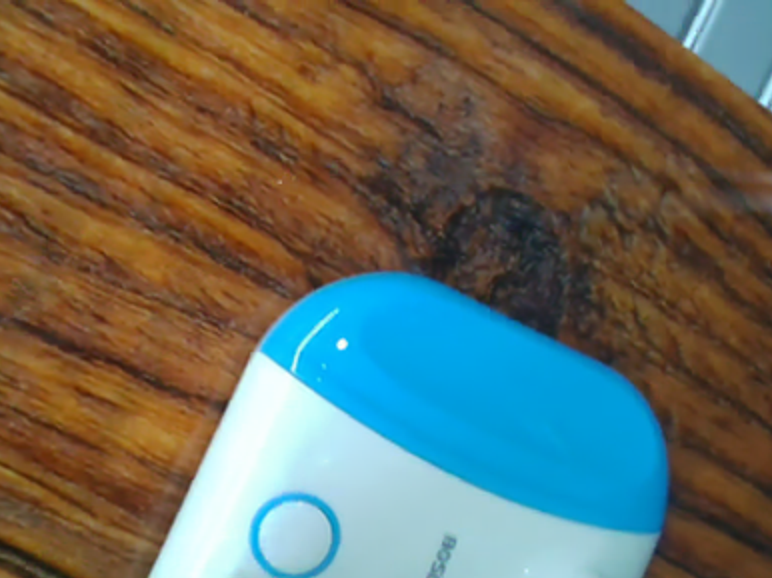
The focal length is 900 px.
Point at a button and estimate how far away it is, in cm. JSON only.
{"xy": [297, 523], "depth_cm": 26.0}
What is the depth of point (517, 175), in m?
0.297
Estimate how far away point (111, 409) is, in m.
0.273
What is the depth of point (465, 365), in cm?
27.3
